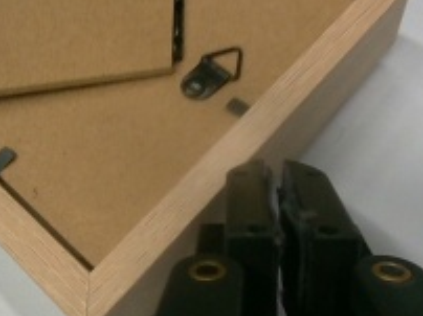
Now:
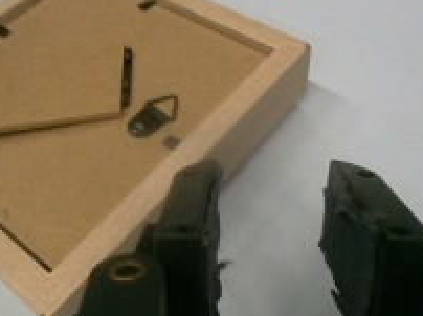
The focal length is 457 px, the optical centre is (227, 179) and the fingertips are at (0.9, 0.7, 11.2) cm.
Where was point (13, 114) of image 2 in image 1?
[42, 69]
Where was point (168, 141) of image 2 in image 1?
[232, 105]
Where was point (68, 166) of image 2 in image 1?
[109, 135]
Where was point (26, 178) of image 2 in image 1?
[59, 149]
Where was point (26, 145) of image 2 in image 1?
[58, 108]
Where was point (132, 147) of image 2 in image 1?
[188, 112]
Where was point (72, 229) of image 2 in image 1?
[116, 215]
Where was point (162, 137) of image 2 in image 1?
[224, 99]
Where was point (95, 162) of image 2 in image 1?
[142, 130]
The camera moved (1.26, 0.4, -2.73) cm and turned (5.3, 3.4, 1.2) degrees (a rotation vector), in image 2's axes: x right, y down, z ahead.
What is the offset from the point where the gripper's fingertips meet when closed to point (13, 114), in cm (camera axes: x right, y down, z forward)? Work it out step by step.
Match in image 1: (42, 69)
Lens distortion: small
Corrected for the turn = (42, 69) rotated by (-5.3, -3.4, -1.2) degrees = (11, 115)
Disparity in x = 11 - 13 = -2 px, too small to triangulate
Estimated depth ≈ 14.8 cm
Right of the camera = (x - centre x) · depth / focal length = (13 - 227) · 14.8 / 457 = -6.9 cm
Down from the camera = (y - centre y) · depth / focal length = (114 - 179) · 14.8 / 457 = -2.1 cm
Offset = (right, down, depth) - fingertips = (-6.9, -2.1, 14.8) - (0.9, 0.7, 11.2) = (-7.8, -2.8, 3.6) cm
Between the fingers? no
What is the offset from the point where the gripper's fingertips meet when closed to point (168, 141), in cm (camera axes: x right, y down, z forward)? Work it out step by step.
Match in image 1: (232, 105)
Lens distortion: small
Corrected for the turn = (232, 105) rotated by (-5.3, -3.4, -1.2) degrees = (204, 148)
Disparity in x = 204 - 168 = 36 px
Pixels from centre = 204 - 227 = -23 px
Depth = (focal length · move right - pixels from centre · move ahead) / disparity = (457 · 1.26 - (-23) · (-2.73)) / 36 = (575.82 - 62.79) / 36 = 513.03 / 36 = 14.3 cm
Right of the camera = (x - centre x) · depth / focal length = (168 - 227) · 14.3 / 457 = -1.8 cm
Down from the camera = (y - centre y) · depth / focal length = (141 - 179) · 14.3 / 457 = -1.2 cm
Offset = (right, down, depth) - fingertips = (-1.8, -1.2, 14.3) - (0.9, 0.7, 11.2) = (-2.7, -1.9, 3.1) cm
Between the fingers? no
